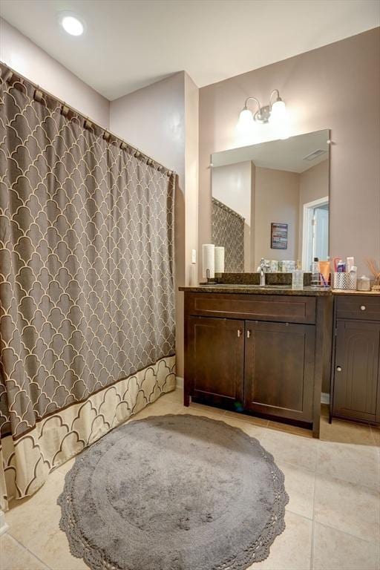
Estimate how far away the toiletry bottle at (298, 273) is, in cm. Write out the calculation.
Opposite edges: (297, 261), (297, 289)
Real size ≈ 20.9 cm
Size in pixels = 289 − 261 = 28 px
Focal length ≈ 270 px
Distance from the camera = focal length × real size / size in pixels = 270 × 20.9 / 28 = 201.5 cm
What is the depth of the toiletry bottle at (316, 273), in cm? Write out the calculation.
Opposite edges: (316, 257), (315, 286)
Real size ≈ 22.7 cm
Size in pixels = √((316 − 315)² + (286 − 257)²) = 29 px
Distance from the camera = focal length × real size / size in pixels = 270 × 22.7 / 29 = 211.3 cm
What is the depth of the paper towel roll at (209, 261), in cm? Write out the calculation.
Opposite edges: (208, 243), (208, 279)
Real size ≈ 31.1 cm
Size in pixels = 279 − 243 = 36 px
Distance from the camera = focal length × real size / size in pixels = 270 × 31.1 / 36 = 233.2 cm
